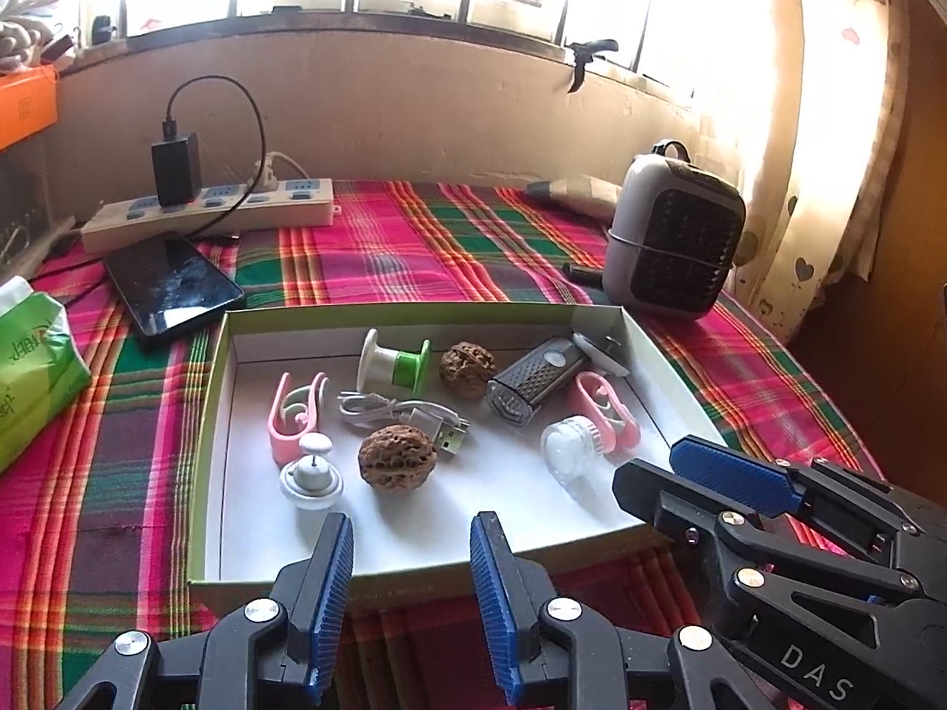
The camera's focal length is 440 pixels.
If only the left half of the picture were blacked out, would the pink plastic clip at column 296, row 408 be mostly blacked out too? Answer in JSON.
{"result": "yes"}

If an object at the centre and the pink plastic clip were listed from right to left, would the pink plastic clip be listed after or before the centre object? Answer in JSON.
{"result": "after"}

